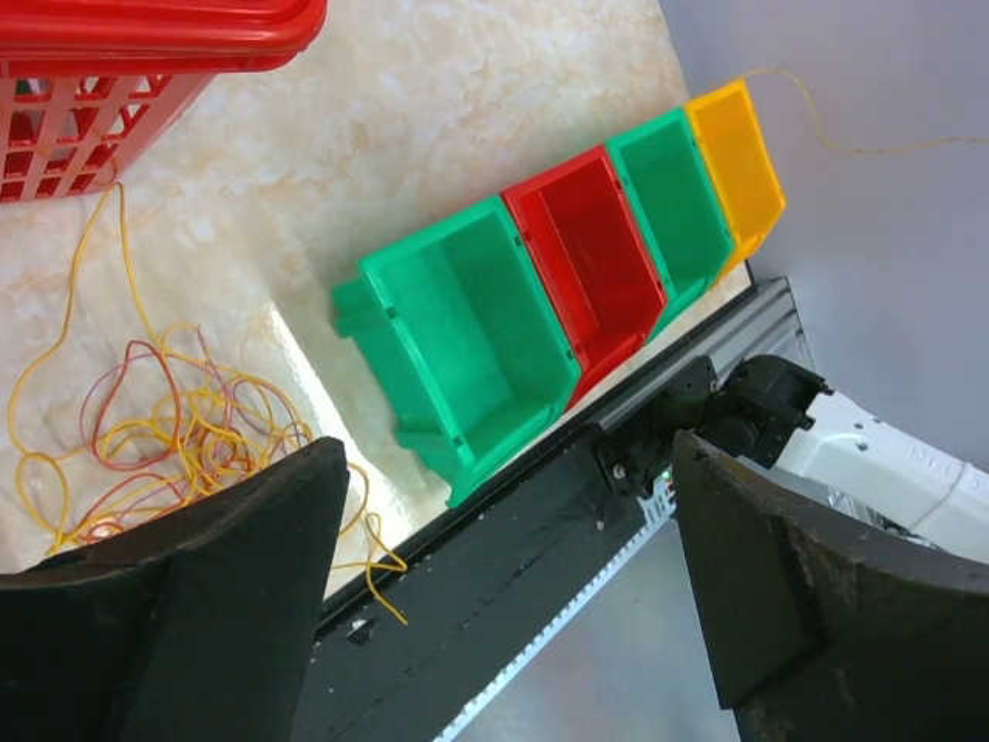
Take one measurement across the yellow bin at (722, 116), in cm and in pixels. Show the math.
Actual size ≈ 17.7 cm
Edges: (721, 88), (755, 250)
Size in the image = √((755 - 721)² + (250 - 88)²) = 166 px
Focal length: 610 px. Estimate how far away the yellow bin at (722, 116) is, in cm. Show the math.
Depth = focal length · actual size / size in the image = 610 · 17.7 / 166 = 65.0 cm
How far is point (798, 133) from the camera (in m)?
0.696
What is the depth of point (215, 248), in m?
0.371
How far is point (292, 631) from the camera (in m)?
0.113
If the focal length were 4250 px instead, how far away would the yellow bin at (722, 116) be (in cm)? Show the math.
Depth = focal length · actual size / size in the image = 4250 · 17.7 / 166 = 453.2 cm
